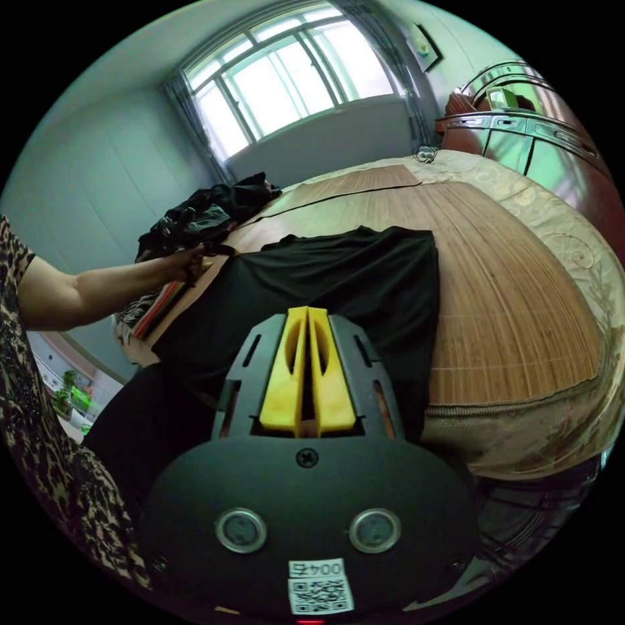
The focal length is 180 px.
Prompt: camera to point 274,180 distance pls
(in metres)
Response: 2.011 m.

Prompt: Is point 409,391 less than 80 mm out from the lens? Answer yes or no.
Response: No.

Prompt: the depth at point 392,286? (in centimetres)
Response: 23.8 cm.

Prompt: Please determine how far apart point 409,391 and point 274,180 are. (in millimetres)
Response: 2625 mm.

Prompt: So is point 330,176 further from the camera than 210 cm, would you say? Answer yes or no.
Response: No.

